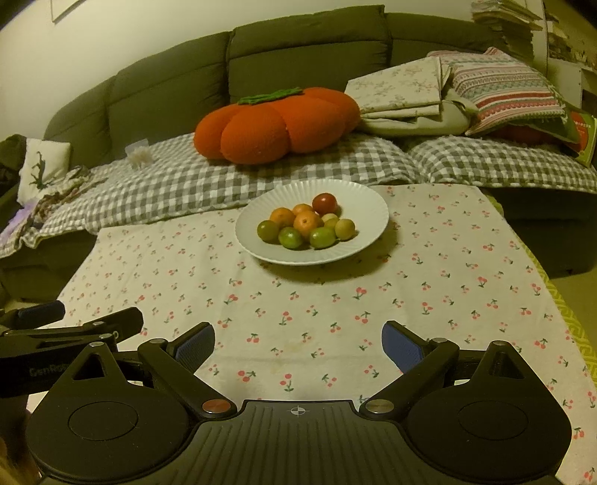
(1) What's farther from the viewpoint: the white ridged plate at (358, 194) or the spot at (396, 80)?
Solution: The spot at (396, 80).
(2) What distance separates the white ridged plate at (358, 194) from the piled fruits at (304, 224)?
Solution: 10.9 cm.
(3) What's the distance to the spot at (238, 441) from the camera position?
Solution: 4.6 cm.
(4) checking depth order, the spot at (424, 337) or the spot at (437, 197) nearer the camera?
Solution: The spot at (424, 337).
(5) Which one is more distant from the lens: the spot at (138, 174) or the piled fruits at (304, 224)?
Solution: The spot at (138, 174).
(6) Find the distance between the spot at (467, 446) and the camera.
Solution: 3.9 cm.
